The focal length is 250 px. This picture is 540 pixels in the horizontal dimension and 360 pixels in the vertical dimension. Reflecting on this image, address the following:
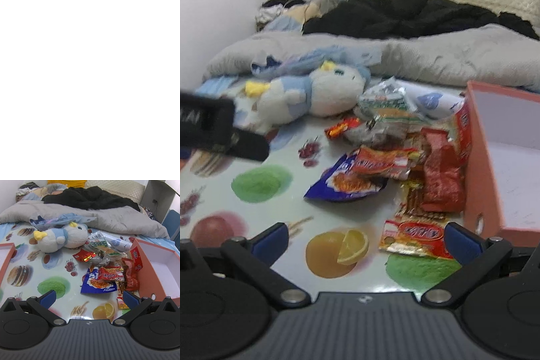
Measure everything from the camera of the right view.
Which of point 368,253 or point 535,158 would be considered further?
point 535,158

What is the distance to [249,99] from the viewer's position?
602 mm

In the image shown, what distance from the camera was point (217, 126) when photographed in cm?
9.8

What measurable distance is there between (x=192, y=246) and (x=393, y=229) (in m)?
0.256

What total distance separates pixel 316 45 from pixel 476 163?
612mm

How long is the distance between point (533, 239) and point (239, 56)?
904 millimetres

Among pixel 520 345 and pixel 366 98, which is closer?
pixel 520 345

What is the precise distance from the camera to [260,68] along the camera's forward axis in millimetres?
524

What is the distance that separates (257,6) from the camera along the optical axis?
1.458 meters

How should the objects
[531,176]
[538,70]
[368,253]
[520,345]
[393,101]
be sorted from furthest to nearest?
[538,70], [393,101], [531,176], [368,253], [520,345]

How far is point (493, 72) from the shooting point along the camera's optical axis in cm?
53.4

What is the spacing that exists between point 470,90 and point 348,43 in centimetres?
44.9

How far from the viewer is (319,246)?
0.973ft

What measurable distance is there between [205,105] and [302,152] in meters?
0.347

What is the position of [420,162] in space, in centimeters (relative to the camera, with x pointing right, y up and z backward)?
(8.8, 2.5, -35.1)

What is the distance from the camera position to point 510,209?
31.7 cm

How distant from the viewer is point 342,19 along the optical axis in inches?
27.97

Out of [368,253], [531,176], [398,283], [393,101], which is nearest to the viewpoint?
[398,283]

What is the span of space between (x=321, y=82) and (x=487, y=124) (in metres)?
0.329

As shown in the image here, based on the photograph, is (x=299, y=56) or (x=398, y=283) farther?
(x=299, y=56)

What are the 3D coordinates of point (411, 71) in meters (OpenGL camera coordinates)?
(0.133, 0.284, -0.592)

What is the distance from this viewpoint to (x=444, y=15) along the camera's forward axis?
2.254ft

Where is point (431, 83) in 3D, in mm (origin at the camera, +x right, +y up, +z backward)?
(189, 254, -602)
